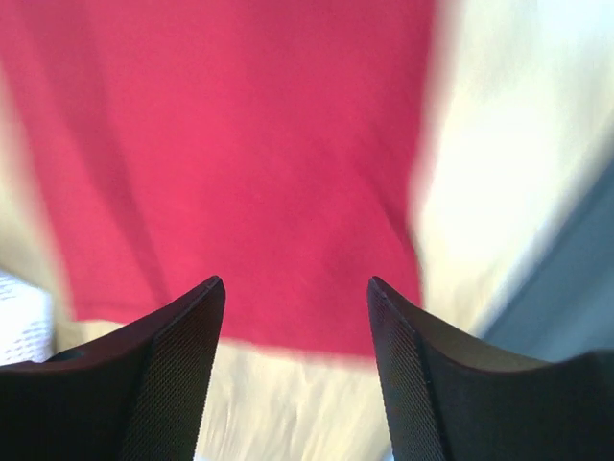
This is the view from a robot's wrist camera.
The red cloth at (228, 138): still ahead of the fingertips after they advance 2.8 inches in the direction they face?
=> Yes.
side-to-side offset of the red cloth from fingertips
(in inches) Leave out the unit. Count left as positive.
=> 2.1
